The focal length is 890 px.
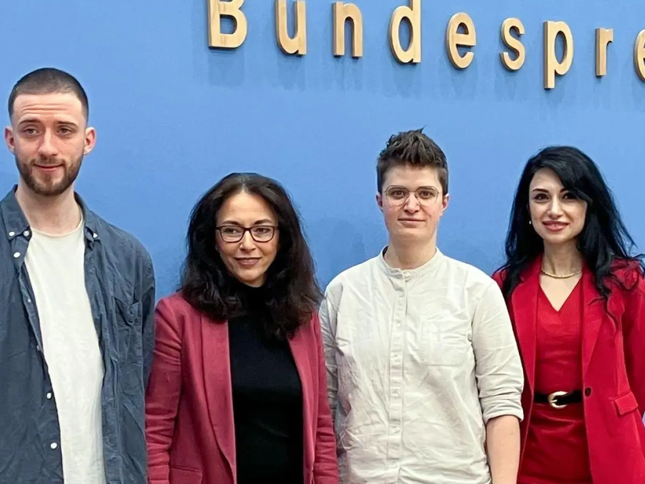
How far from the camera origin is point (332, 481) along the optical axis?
196 centimetres

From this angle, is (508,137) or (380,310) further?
(508,137)

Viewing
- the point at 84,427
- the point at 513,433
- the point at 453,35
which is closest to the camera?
the point at 84,427

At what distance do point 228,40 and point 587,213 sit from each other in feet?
3.23

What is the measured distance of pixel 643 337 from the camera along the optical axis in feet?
7.41

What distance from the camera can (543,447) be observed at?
220 centimetres

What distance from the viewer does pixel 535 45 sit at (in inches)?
103

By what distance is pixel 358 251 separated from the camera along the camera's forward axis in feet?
7.91

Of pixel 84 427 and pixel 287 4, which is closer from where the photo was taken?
pixel 84 427

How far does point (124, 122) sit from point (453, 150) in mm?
931

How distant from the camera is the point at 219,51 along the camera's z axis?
217cm

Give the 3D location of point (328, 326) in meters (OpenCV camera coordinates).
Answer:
(0.01, 0.20, 2.10)

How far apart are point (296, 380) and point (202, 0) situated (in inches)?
37.1

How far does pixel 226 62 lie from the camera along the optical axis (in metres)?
2.18

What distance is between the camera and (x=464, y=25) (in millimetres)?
2483

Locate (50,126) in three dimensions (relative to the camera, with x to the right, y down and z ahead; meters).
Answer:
(-0.51, -0.22, 1.65)

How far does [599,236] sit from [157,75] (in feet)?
3.78

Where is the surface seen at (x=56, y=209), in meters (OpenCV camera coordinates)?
(-0.52, -0.06, 1.72)

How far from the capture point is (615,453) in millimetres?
2175

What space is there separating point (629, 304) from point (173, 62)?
1.26 metres

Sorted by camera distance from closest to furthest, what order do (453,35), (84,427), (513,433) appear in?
1. (84,427)
2. (513,433)
3. (453,35)

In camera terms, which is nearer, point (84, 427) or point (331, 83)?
point (84, 427)

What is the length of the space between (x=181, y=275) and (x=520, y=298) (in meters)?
0.85
